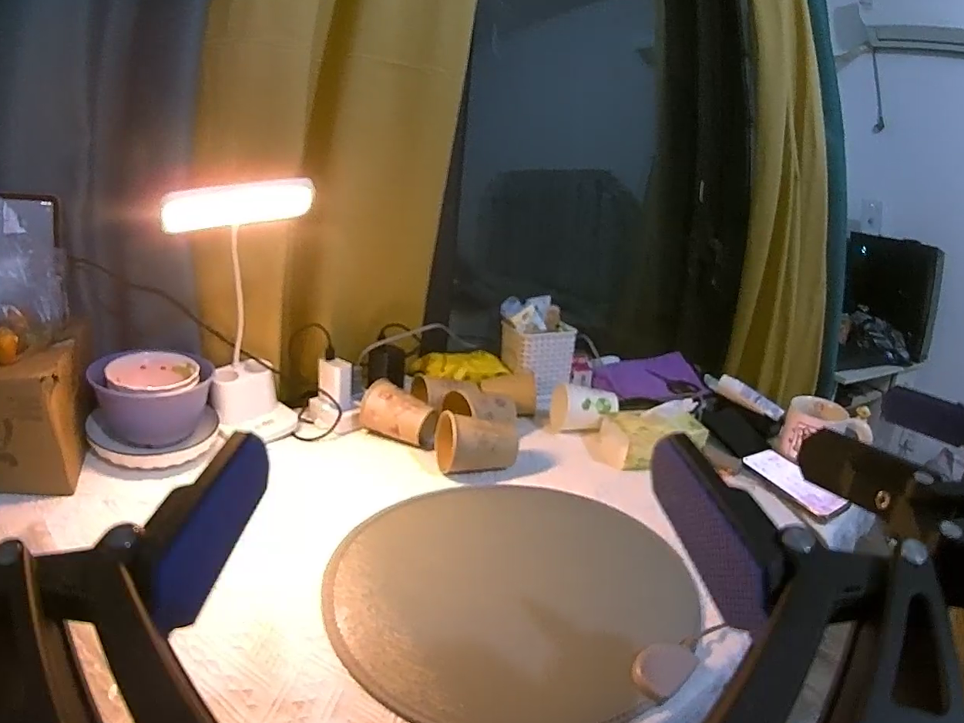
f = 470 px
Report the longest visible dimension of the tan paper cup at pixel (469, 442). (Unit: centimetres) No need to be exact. 9
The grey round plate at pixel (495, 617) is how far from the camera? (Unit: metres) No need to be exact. 0.30
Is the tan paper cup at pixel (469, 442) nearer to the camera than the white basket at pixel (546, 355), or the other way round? tan paper cup
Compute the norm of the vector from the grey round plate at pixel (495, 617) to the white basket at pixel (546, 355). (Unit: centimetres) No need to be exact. 47
